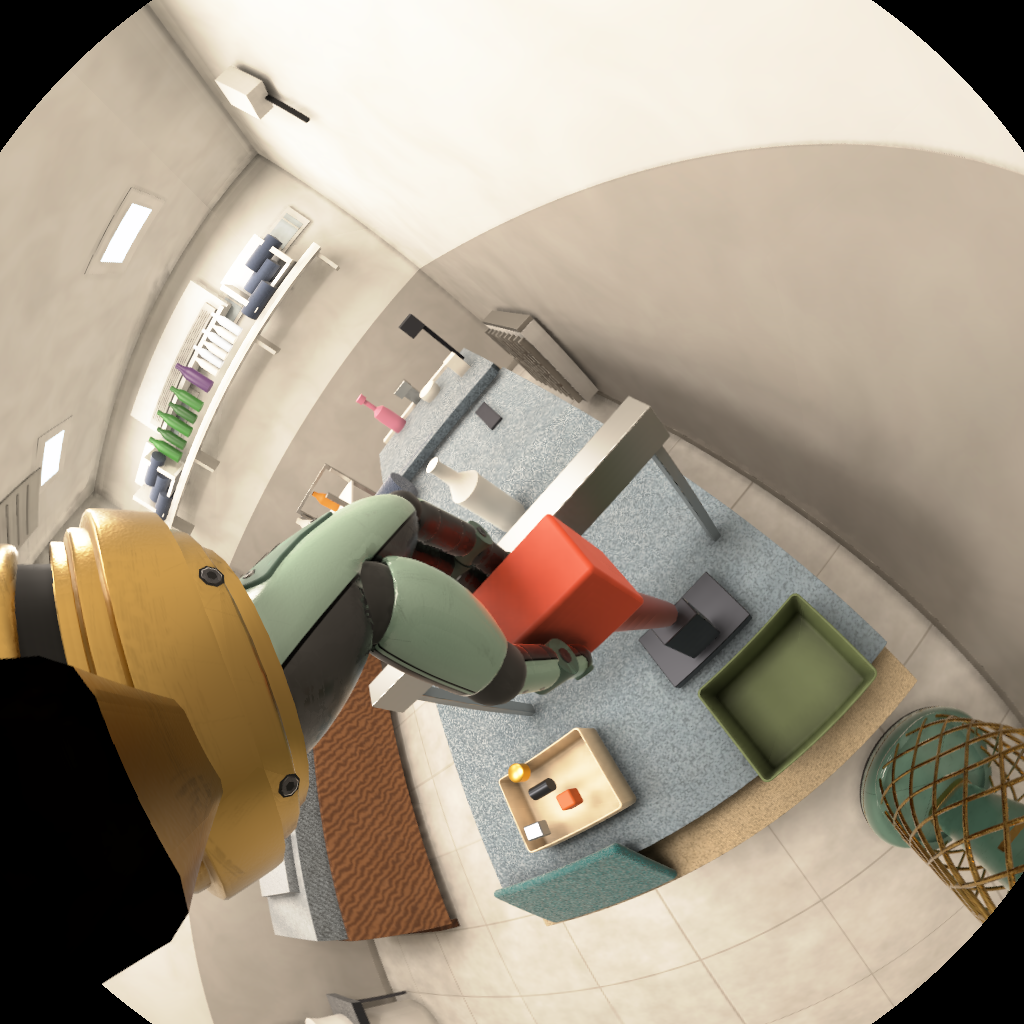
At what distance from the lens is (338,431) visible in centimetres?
294.1

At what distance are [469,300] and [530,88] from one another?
89.16 inches

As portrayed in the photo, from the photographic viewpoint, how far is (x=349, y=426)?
295.8cm

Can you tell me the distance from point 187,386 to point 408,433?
2314 mm

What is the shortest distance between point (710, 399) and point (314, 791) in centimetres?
232.5

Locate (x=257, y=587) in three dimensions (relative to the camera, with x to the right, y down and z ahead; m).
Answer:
(-0.045, 0.013, 0.055)

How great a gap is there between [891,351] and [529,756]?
867 millimetres

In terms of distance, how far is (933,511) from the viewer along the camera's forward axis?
1.353 feet

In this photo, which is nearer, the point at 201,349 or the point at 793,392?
the point at 793,392

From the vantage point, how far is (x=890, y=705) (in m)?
0.264

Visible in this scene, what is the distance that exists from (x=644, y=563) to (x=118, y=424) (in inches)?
159.70

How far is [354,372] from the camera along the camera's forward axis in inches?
107.92

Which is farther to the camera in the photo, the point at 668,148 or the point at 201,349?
the point at 201,349

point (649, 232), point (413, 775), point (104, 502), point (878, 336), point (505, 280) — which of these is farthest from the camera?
point (104, 502)

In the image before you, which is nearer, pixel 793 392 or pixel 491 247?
pixel 793 392

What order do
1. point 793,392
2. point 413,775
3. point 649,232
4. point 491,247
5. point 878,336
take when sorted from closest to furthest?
point 878,336
point 649,232
point 793,392
point 491,247
point 413,775

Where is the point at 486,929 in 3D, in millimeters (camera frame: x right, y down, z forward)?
(-119, 1943, 970)

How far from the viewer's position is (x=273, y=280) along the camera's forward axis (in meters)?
1.847

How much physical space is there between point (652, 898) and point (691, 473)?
1723 millimetres

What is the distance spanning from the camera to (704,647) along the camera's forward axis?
16.77 inches

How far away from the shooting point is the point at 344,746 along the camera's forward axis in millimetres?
1625

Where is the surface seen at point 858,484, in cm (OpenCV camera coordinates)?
(83.6, -6.6, 63.7)

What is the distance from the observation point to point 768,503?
3.968 ft
